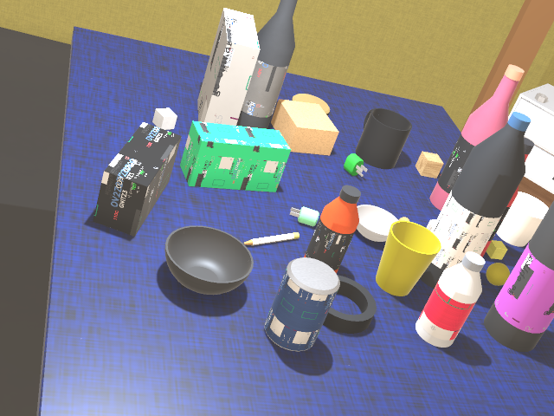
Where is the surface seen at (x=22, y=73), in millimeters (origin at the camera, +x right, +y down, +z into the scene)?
(-1061, -560, 3299)

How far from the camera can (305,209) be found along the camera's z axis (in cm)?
133.7

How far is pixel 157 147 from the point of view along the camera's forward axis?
1226 millimetres

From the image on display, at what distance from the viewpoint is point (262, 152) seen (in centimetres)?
134.3

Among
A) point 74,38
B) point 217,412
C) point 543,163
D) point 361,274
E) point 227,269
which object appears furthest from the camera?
point 543,163

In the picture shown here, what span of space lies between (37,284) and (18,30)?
5.724 ft

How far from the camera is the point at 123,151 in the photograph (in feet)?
3.90

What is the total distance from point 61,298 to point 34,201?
5.490ft

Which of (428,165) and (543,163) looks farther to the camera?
(543,163)

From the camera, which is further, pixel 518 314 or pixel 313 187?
pixel 313 187

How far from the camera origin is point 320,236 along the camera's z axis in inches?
47.45

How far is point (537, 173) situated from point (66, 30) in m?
2.16

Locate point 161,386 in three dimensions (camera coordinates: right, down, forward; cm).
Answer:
(-13.8, 21.3, 95.0)

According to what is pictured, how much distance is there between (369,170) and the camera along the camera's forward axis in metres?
1.59

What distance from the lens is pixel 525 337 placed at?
1217mm

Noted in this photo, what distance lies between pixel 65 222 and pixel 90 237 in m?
0.05

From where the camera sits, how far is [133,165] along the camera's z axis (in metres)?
1.16
